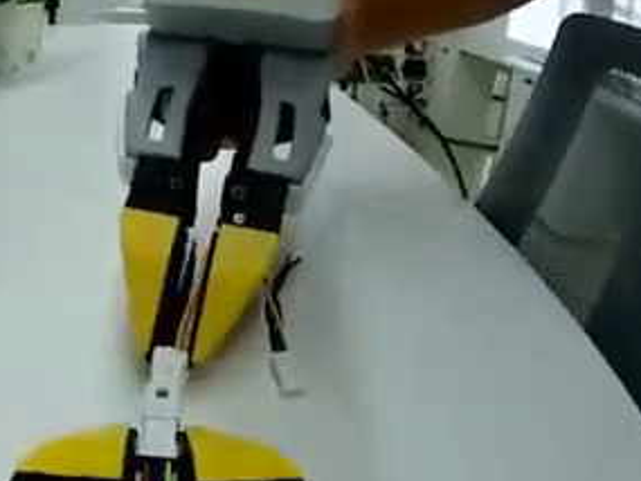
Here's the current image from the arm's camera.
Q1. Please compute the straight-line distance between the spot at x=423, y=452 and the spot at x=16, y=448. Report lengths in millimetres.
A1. It comes to 129 millimetres.

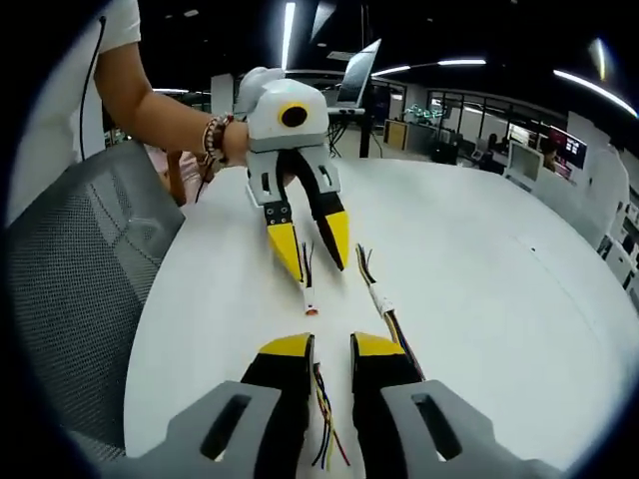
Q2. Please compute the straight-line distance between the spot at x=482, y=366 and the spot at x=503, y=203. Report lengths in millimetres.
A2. It comes to 526 millimetres.

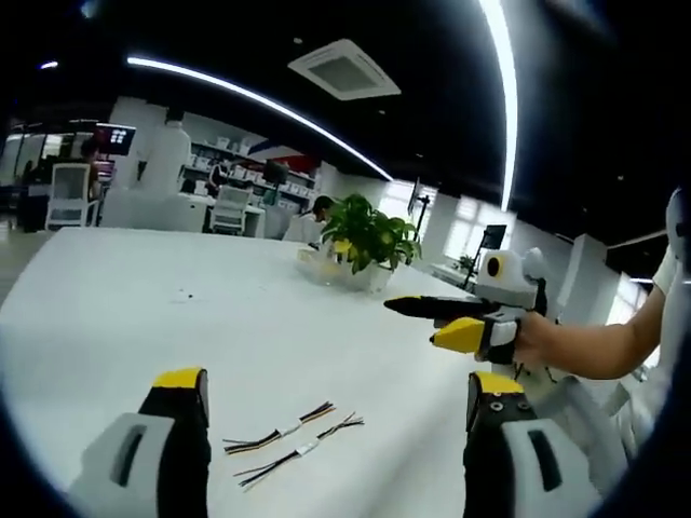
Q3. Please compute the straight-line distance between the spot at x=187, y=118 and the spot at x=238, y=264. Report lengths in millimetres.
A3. It comes to 5165 millimetres.

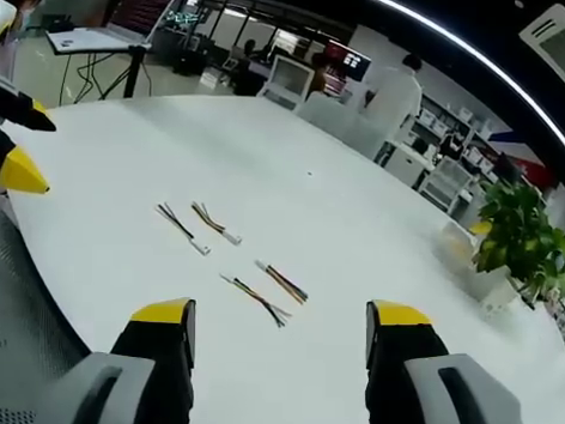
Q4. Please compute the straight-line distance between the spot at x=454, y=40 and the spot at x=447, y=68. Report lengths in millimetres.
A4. It comes to 1508 millimetres.

